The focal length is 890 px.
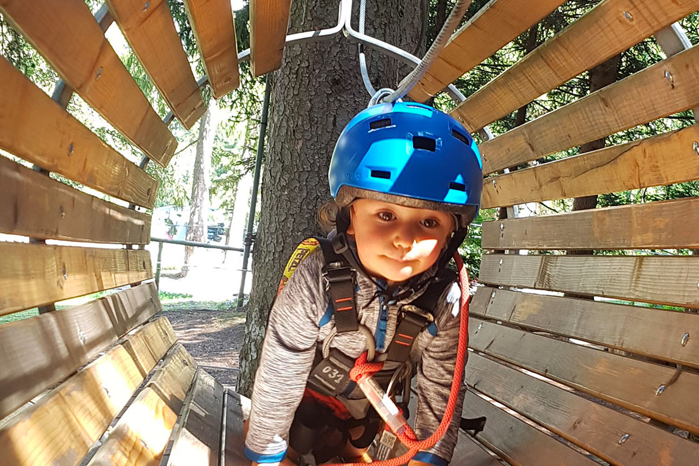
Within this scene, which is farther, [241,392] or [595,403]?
[241,392]

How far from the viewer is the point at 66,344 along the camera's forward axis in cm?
276

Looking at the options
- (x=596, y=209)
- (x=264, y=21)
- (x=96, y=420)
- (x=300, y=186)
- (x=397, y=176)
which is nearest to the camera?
(x=96, y=420)

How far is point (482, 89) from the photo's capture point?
5193 mm

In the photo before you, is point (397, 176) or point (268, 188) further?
point (268, 188)

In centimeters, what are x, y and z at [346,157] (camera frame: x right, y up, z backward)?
(-1, 29, -350)

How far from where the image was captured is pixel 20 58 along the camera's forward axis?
9.08 m

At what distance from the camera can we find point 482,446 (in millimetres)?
4173

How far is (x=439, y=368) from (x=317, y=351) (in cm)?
52

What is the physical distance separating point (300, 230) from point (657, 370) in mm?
3740

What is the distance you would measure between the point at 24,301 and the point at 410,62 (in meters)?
3.30

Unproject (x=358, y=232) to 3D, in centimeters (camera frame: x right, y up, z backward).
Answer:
(4, 0, -349)

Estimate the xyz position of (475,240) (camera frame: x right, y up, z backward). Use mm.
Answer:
(1827, -115, -12759)

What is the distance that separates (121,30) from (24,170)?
108cm

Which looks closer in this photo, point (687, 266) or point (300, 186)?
point (687, 266)

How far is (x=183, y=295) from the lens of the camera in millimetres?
25302

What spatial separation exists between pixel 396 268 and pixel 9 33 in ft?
22.4

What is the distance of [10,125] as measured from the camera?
2.37 m

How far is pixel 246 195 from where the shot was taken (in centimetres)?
5456

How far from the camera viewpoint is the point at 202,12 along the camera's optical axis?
403 cm

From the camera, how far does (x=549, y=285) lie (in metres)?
4.55

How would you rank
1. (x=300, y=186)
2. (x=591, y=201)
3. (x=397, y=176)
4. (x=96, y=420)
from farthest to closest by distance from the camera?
(x=591, y=201) > (x=300, y=186) > (x=397, y=176) > (x=96, y=420)

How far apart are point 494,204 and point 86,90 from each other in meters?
2.93
